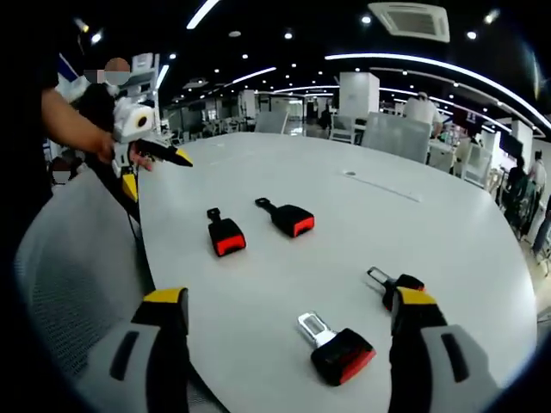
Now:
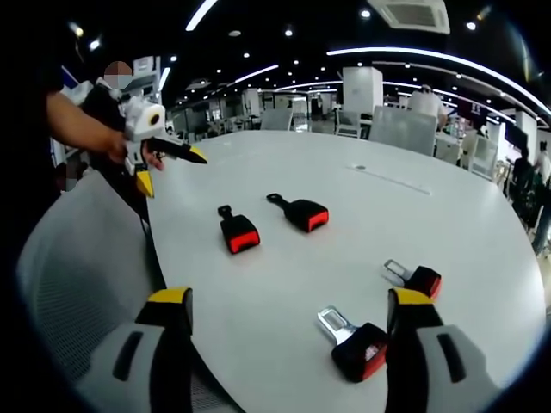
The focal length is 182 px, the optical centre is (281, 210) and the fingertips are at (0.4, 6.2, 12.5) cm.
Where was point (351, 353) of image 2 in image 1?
[330, 357]
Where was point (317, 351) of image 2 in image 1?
[297, 354]
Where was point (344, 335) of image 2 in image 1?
[324, 340]
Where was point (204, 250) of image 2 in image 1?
[192, 252]
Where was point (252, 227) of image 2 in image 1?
[239, 231]
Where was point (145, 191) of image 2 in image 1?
[131, 194]
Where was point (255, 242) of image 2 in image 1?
[241, 245]
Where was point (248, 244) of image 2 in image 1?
[234, 248]
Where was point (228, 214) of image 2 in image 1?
[217, 217]
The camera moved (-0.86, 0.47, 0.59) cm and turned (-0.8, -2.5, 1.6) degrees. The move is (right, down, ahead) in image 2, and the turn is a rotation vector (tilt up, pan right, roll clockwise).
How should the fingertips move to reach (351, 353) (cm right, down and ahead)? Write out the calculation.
Match in image 1: (330, 357)
Lens distortion: too large to triangulate
Estimated depth ~ 10.8 cm
Right of the camera ~ 5.9 cm
Down from the camera ~ 12.0 cm
From the fingertips = (right, down, depth) - fingertips = (5.9, 12.0, 10.8) - (0.4, 6.2, 12.5) = (5.5, 5.8, -1.7) cm
If I closed now, would that point be between the fingertips? no
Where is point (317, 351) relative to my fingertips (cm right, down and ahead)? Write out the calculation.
Match in image 1: (297, 354)
Lens distortion: too large to triangulate
Estimated depth ~ 13.2 cm
Right of the camera ~ 3.4 cm
Down from the camera ~ 13.4 cm
From the fingertips = (right, down, depth) - fingertips = (3.4, 13.4, 13.2) - (0.4, 6.2, 12.5) = (3.0, 7.2, 0.7) cm
If I closed now, would that point be between the fingertips? no
